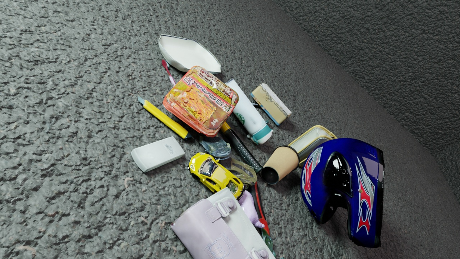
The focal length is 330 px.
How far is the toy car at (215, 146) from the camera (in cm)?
86.5
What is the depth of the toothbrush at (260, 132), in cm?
114.2
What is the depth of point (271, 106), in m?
1.246
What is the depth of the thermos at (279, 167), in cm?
101.8
